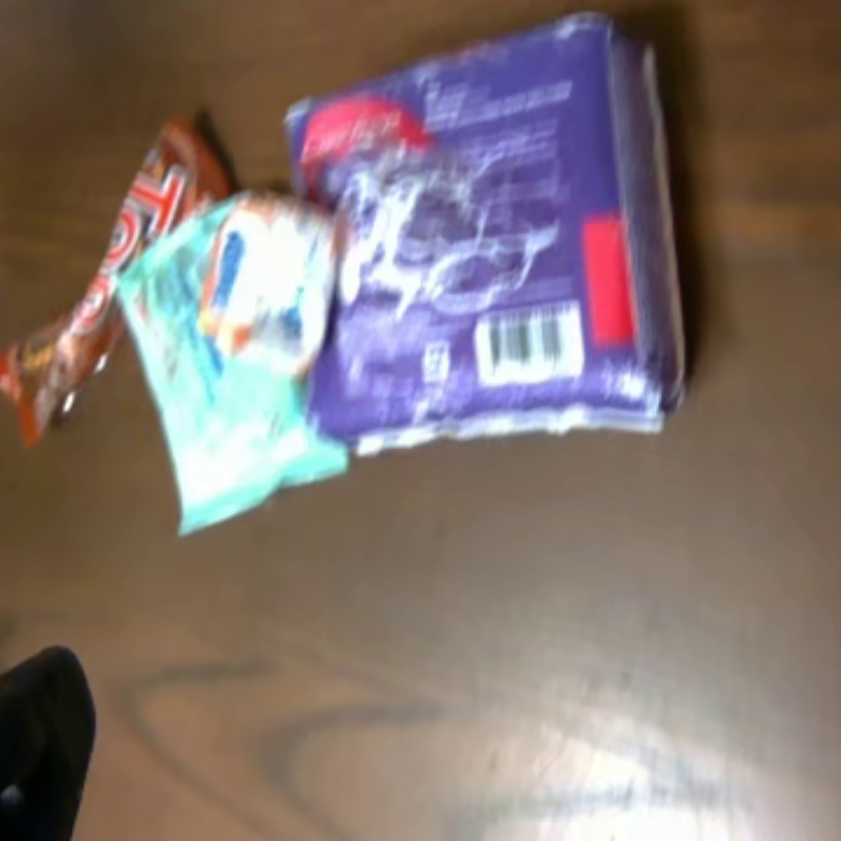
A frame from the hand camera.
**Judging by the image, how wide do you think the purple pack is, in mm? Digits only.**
104

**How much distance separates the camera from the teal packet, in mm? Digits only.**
248

